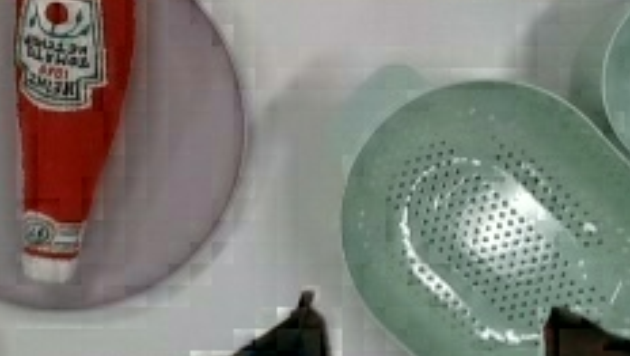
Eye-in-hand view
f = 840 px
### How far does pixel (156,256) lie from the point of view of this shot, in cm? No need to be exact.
55

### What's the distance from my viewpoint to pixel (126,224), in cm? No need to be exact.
55

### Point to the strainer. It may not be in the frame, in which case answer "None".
(506,226)

